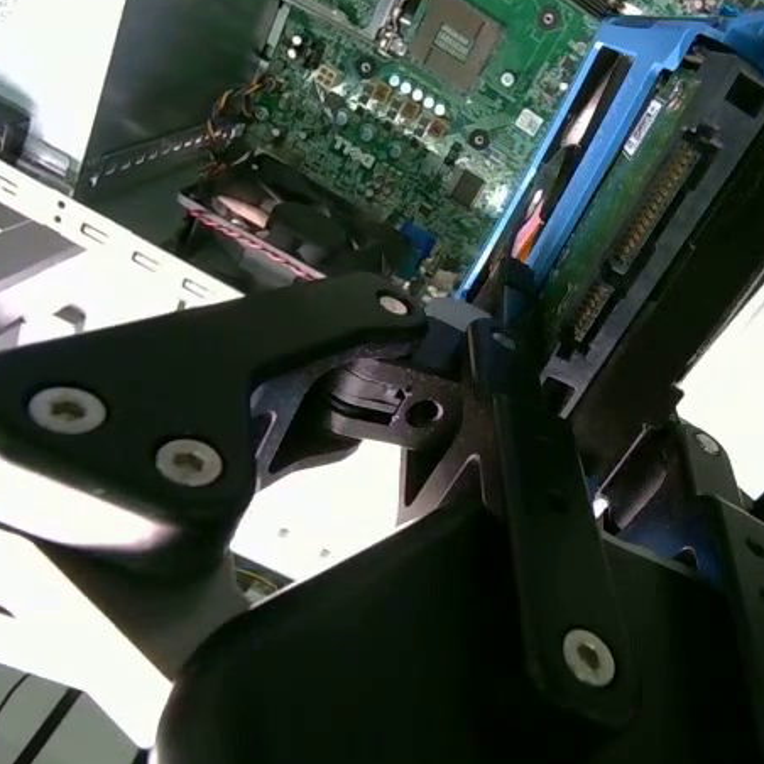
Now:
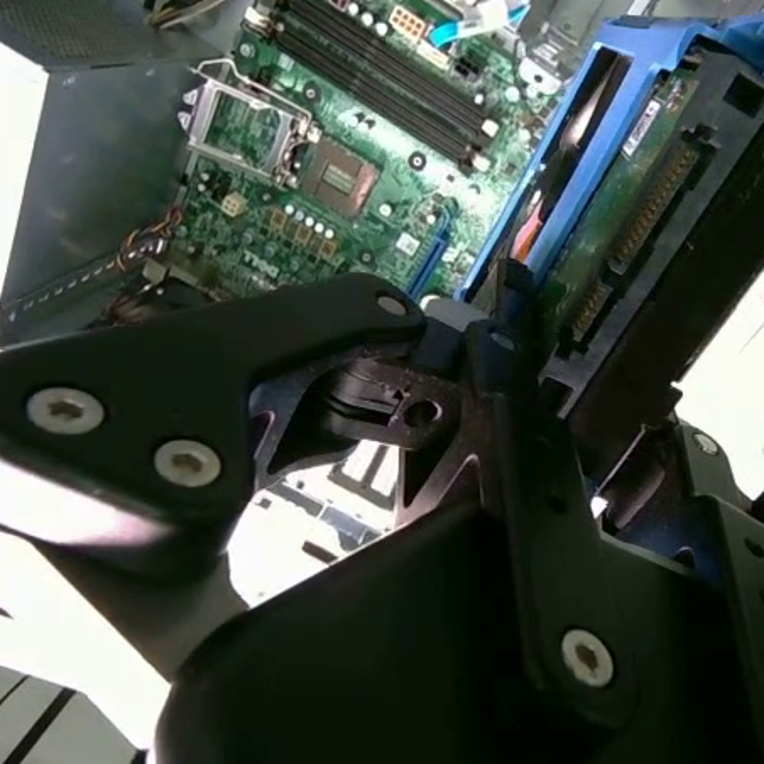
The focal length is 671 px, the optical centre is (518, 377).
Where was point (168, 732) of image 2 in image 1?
on the gripper
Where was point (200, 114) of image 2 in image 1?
out of view
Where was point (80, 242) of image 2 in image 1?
[167, 97]
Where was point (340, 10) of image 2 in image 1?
out of view
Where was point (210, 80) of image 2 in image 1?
out of view
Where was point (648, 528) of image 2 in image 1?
on the gripper
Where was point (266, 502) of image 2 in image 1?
hidden
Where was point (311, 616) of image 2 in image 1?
on the gripper
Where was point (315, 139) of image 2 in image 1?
out of view
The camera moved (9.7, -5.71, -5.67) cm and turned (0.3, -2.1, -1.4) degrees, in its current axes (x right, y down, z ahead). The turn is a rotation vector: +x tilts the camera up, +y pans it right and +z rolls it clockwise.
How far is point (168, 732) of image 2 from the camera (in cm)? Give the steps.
In image 1: it moves with the camera, so can't triangulate
Depth ≈ 5.3 cm
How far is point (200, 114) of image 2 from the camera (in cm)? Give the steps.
In image 1: out of view, so can't triangulate
Depth ≈ 39.5 cm
